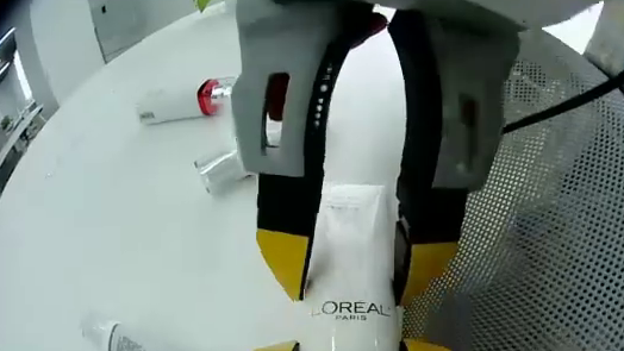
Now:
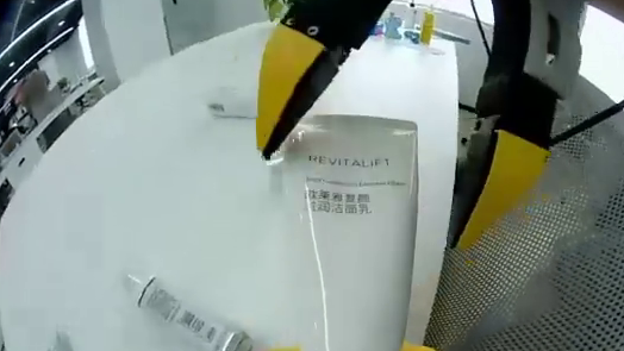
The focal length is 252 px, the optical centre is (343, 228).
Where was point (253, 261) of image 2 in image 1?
[206, 283]
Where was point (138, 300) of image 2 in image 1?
[108, 350]
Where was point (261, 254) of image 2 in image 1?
[213, 273]
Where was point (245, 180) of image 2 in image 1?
[184, 192]
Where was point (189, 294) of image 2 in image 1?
[151, 335]
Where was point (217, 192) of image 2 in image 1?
[157, 211]
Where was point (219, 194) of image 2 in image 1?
[160, 214]
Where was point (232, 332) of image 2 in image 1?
out of view
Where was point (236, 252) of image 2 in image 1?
[187, 277]
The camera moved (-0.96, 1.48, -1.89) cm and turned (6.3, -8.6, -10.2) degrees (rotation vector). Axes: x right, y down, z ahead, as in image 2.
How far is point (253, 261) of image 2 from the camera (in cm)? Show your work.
Match in image 1: (206, 283)
Lens distortion: too large to triangulate
Depth ≈ 17.9 cm
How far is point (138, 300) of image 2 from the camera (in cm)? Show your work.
Match in image 1: (108, 350)
Lens distortion: too large to triangulate
Depth ≈ 12.5 cm
